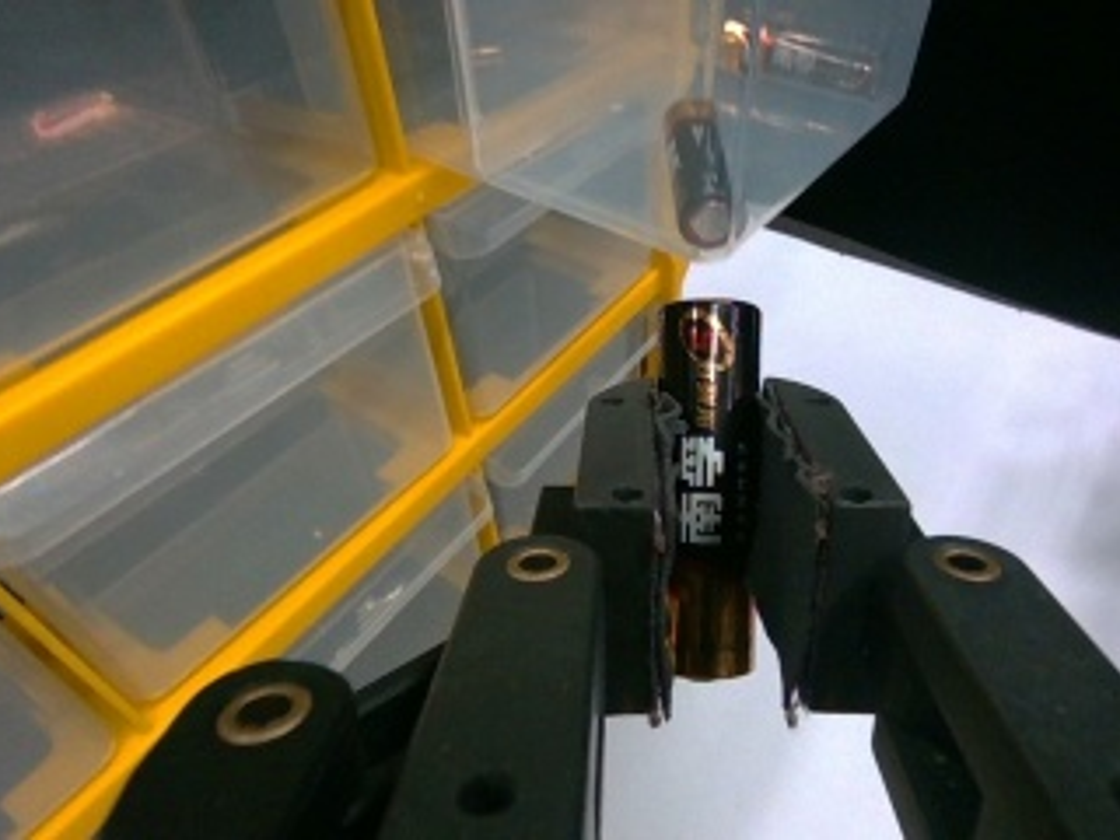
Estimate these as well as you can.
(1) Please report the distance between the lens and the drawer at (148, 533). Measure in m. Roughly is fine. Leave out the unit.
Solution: 0.17
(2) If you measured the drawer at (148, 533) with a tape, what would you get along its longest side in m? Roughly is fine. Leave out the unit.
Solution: 0.11
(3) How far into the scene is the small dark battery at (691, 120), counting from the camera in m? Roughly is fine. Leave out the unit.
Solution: 0.15
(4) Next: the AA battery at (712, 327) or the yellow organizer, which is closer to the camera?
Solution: AA battery
